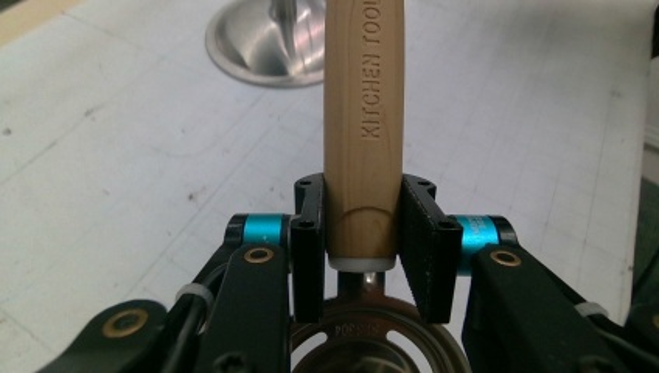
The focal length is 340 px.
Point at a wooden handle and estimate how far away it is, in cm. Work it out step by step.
Pixel: (364, 27)
Endpoints: (325, 135), (401, 135)
Size in the image = 401 - 325 = 76 px
Real size ~ 2.0 cm
Depth = focal length * real size / size in the image = 340 * 2.0 / 76 = 8.9 cm
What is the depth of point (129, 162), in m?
0.233
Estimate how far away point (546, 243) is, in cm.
21.0
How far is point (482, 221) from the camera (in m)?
0.074
